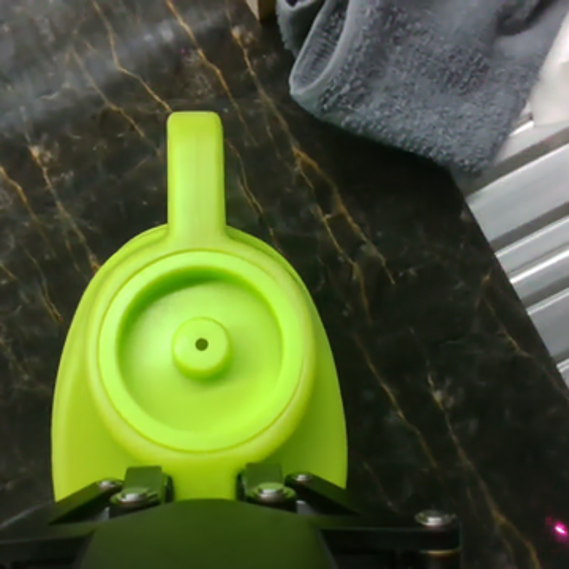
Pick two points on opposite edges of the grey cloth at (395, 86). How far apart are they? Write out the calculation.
True size ≈ 14.0 cm
Edges: (291, 86), (531, 86)
Apparent size = 531 - 291 = 240 px
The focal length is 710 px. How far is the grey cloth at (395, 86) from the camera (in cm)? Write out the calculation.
Distance = focal length × true size / apparent size = 710 × 14.0 / 240 = 41.4 cm
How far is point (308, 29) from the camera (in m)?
0.38
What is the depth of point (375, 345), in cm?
44.5
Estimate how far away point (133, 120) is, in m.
0.45
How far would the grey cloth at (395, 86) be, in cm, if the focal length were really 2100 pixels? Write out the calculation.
Distance = focal length × true size / apparent size = 2100 × 14.0 / 240 = 122.5 cm
